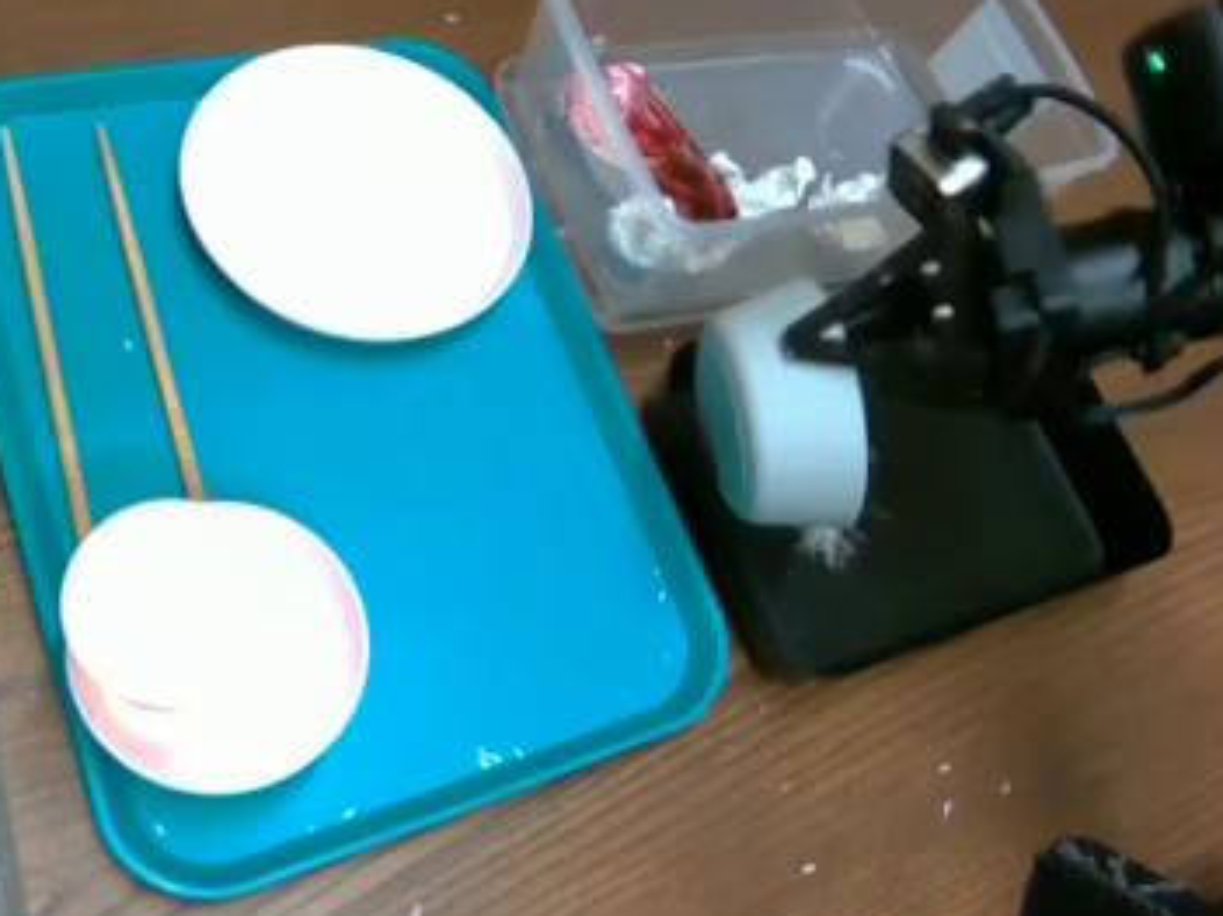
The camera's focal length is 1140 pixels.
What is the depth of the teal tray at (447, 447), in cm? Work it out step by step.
True size ≈ 30.5 cm
Opposite edges: (14, 524), (592, 331)
Apparent size = √((592 - 14)² + (524 - 331)²) = 609 px
Depth = focal length × true size / apparent size = 1140 × 30.5 / 609 = 57.1 cm
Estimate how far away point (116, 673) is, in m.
0.404
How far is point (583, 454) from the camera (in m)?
0.593
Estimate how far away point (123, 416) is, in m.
0.531
